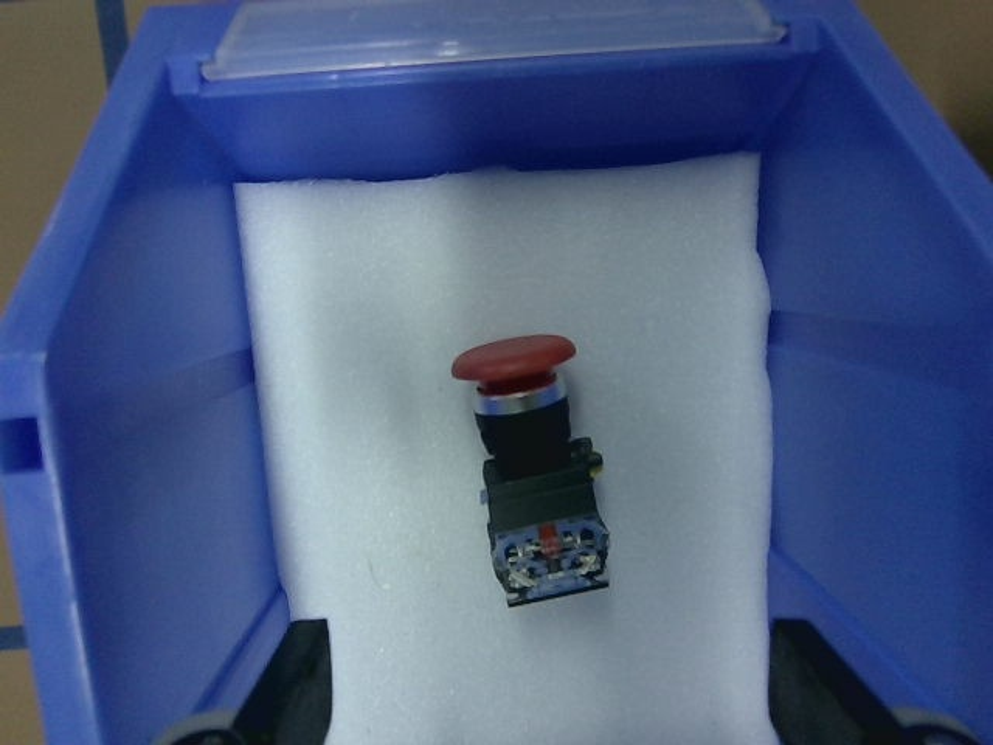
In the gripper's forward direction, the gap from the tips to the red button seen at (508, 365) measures 5.6 cm.
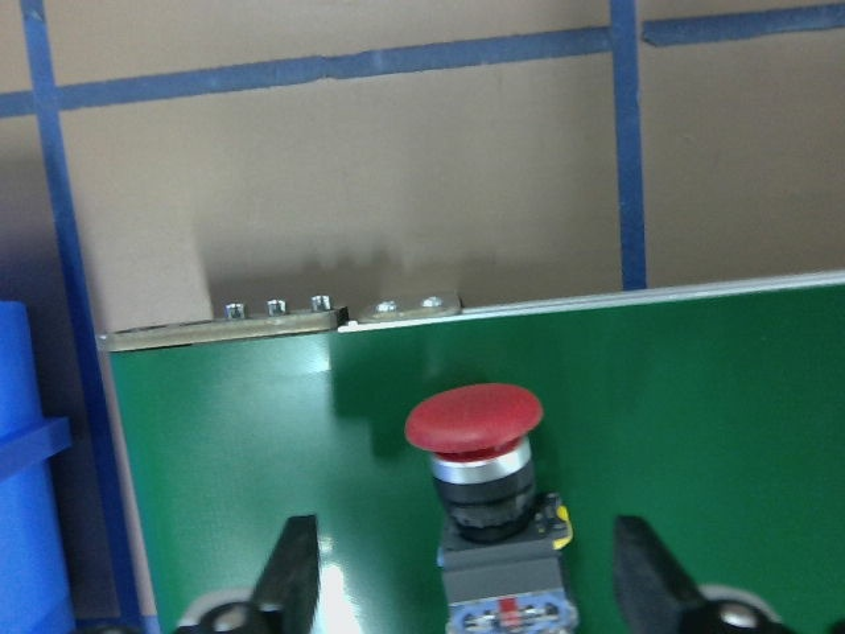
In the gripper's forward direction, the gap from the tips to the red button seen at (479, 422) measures 1.8 cm.
